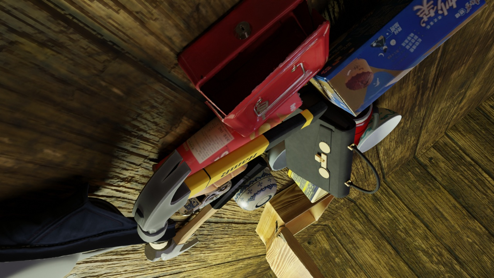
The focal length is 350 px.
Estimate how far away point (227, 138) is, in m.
0.494
